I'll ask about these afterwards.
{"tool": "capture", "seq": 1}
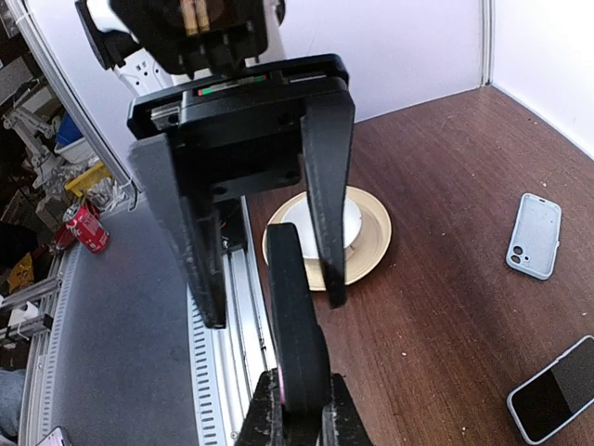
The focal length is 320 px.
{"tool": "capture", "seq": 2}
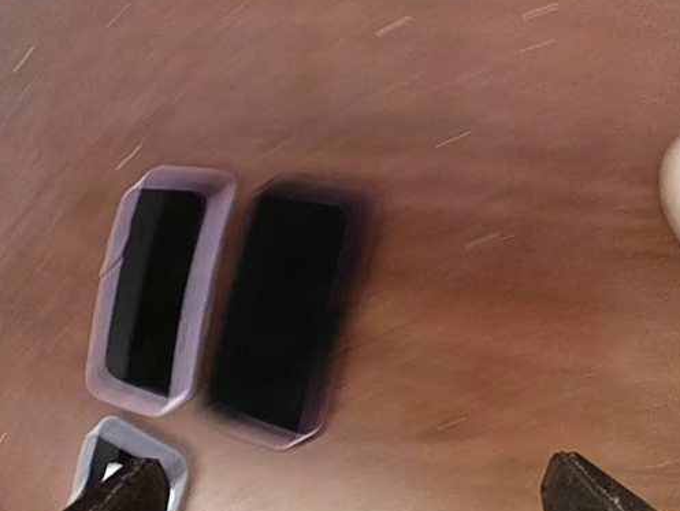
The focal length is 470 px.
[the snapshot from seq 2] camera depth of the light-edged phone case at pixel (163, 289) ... 28 centimeters.
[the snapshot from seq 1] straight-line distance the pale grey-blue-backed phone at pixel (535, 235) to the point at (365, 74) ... 51 centimeters.
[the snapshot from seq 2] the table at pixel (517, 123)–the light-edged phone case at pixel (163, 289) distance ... 25 centimeters.
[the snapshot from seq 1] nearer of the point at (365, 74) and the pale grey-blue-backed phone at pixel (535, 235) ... The pale grey-blue-backed phone at pixel (535, 235).
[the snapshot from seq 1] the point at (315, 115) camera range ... 11 centimeters.
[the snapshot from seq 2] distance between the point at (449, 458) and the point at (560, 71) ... 26 centimeters.
